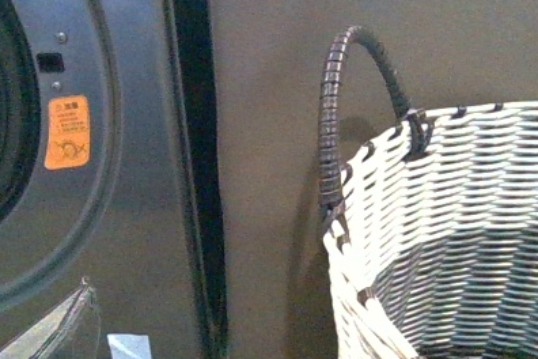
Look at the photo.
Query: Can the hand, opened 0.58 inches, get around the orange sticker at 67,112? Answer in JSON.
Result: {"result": false}
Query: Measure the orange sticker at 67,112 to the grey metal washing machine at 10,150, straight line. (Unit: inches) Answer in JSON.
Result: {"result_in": 3}
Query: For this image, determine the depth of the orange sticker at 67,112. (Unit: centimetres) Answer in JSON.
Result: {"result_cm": 42}
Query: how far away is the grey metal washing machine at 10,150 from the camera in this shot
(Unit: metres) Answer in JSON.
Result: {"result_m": 0.44}
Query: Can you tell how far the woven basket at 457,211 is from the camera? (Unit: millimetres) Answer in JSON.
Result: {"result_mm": 446}
